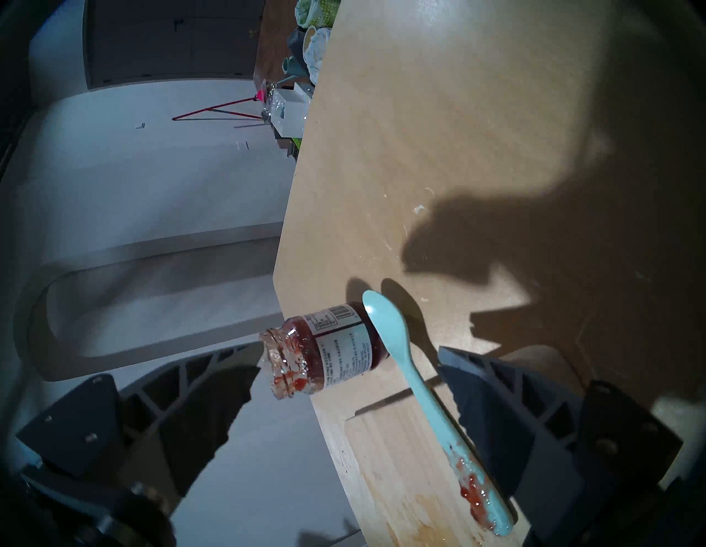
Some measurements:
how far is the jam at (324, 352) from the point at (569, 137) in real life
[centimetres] about 16.7 cm
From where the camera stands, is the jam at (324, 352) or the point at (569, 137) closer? the point at (569, 137)
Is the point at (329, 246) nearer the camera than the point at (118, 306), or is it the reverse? the point at (329, 246)
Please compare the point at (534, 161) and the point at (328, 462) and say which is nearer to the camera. the point at (534, 161)
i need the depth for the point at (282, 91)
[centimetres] about 159.2 cm
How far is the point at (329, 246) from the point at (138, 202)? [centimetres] about 212.2 cm
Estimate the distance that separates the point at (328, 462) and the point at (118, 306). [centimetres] about 163.9 cm
